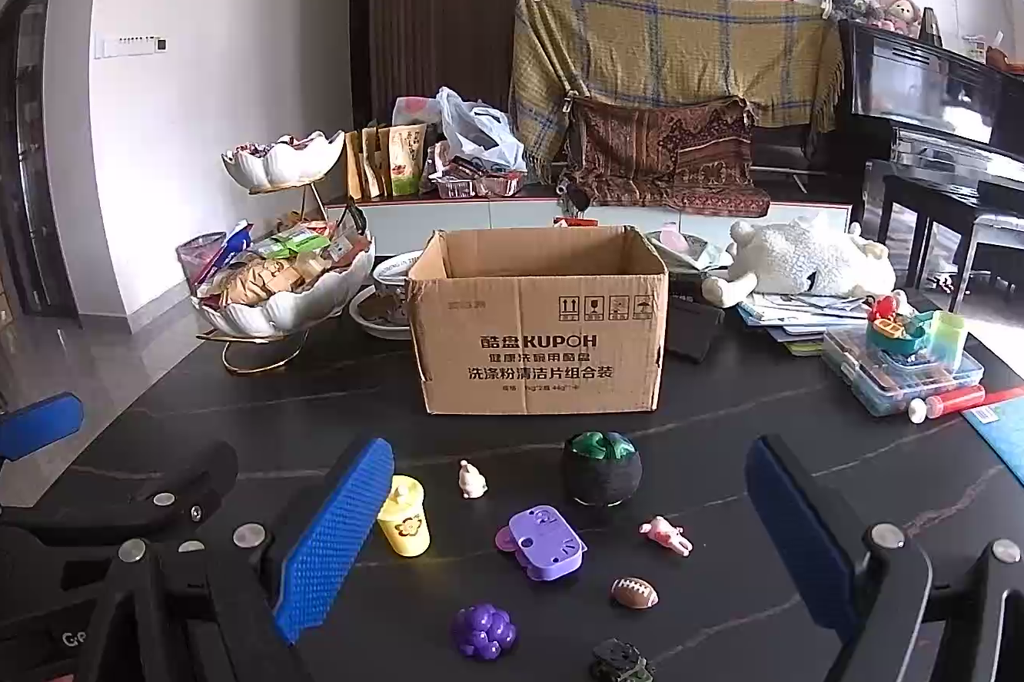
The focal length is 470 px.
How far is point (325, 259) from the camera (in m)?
0.57
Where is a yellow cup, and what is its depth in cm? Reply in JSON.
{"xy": [400, 519], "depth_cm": 28.0}
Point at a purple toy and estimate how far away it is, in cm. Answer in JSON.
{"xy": [546, 547], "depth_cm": 28.9}
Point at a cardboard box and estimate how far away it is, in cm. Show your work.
Pixel: (537, 318)
Endpoints: (410, 320), (665, 320)
Size in the image = 665 - 410 = 255 px
Real size: about 23.0 cm
Distance = focal length * real size / size in the image = 470 * 23.0 / 255 = 42.4 cm
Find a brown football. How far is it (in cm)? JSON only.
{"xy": [631, 592], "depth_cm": 26.1}
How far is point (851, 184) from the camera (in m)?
1.50
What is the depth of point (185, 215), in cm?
185.2
